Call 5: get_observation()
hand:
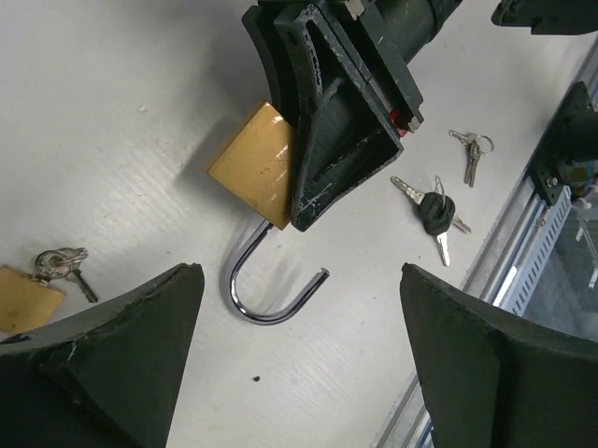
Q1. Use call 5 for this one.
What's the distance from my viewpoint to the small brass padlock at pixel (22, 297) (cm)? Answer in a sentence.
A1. The small brass padlock at pixel (22, 297) has a depth from the camera of 16.8 centimeters.

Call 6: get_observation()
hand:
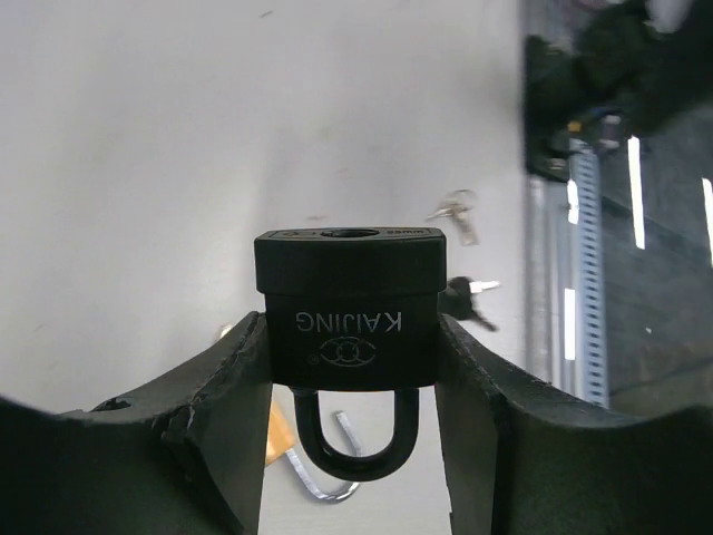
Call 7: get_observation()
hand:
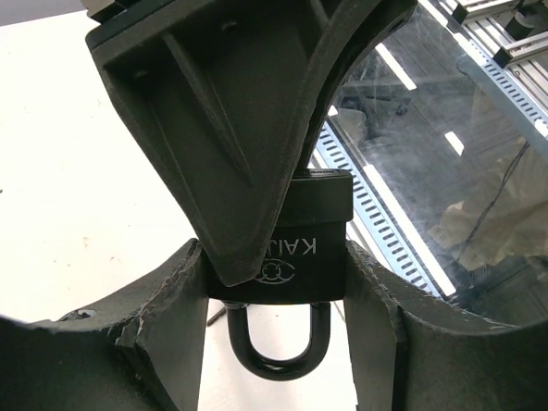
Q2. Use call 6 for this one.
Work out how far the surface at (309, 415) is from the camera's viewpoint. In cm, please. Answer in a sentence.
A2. Along the camera's viewing axis, the surface at (309, 415) is 14.4 centimeters out.

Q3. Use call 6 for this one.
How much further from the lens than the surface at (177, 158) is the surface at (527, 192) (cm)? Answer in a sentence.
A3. The surface at (527, 192) sits deeper in the scene than the surface at (177, 158), by 15.3 centimeters.

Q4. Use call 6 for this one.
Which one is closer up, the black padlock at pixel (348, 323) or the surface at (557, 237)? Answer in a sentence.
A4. Looking at the black padlock at pixel (348, 323) and the surface at (557, 237), what sits nearer the lens is the black padlock at pixel (348, 323).

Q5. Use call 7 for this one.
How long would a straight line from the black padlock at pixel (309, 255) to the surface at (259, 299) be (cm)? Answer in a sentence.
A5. The black padlock at pixel (309, 255) and the surface at (259, 299) are 2.4 centimeters apart.

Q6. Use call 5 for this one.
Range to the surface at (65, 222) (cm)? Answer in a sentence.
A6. The surface at (65, 222) sits 18.9 centimeters from the camera.

